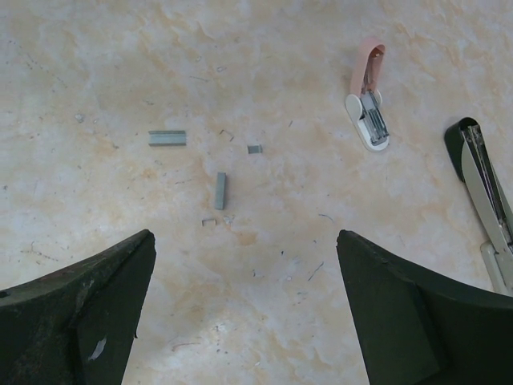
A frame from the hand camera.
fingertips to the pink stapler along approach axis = 7.7 inches
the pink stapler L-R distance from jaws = 4.6 inches right
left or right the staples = left
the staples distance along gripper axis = 6.2 inches
